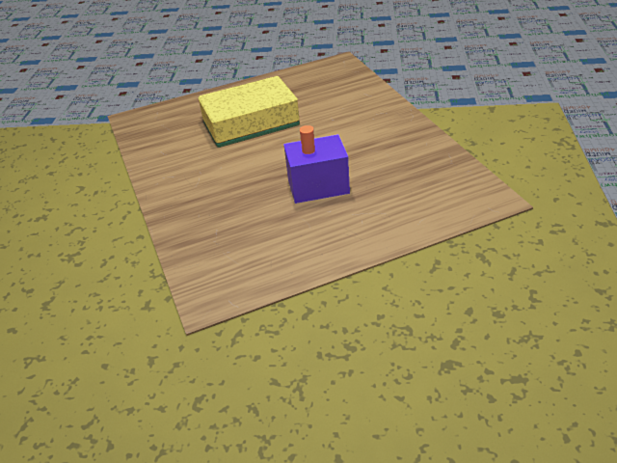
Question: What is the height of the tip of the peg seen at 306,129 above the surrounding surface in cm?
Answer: 2.6 centimeters.

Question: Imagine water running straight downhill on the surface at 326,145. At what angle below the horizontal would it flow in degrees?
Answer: 0°.

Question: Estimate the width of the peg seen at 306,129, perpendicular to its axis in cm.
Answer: 1.4 centimeters.

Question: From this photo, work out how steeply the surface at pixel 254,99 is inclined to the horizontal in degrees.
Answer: 0°.

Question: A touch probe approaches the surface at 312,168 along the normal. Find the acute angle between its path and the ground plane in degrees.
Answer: 1°.

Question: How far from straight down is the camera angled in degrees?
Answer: 49°.

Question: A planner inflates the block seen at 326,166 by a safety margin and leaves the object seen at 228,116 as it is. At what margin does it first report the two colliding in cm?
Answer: 10.3 centimeters.

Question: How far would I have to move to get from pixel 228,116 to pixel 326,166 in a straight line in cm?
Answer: 16.7 centimeters.

